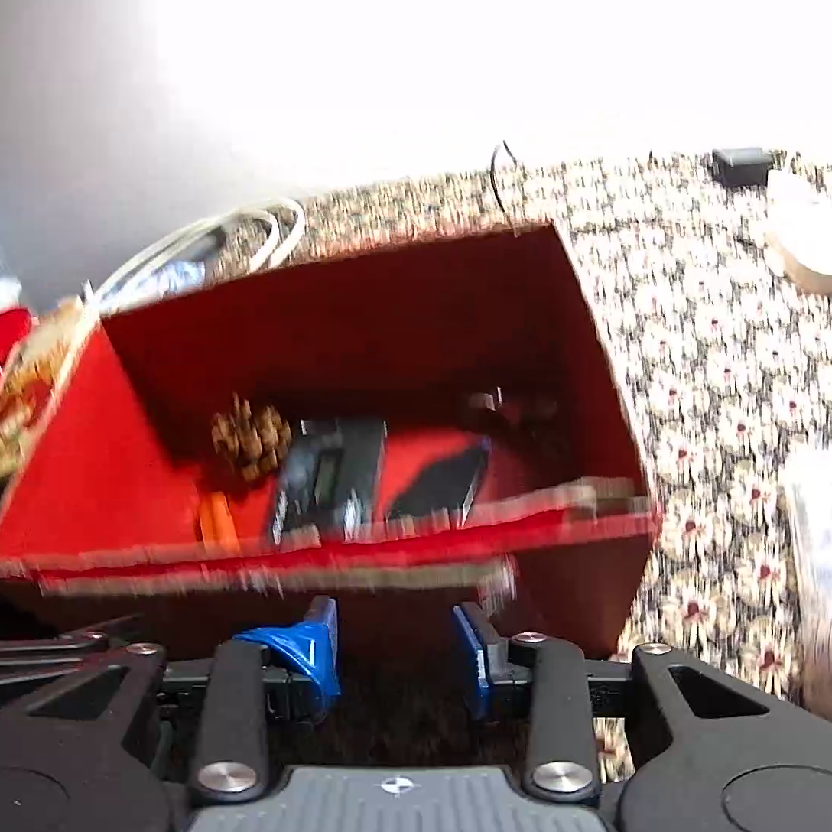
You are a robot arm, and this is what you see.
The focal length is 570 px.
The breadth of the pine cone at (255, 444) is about 4.6 cm.
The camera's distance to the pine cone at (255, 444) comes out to 34.7 cm.
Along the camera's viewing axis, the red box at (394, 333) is 33.3 cm out.
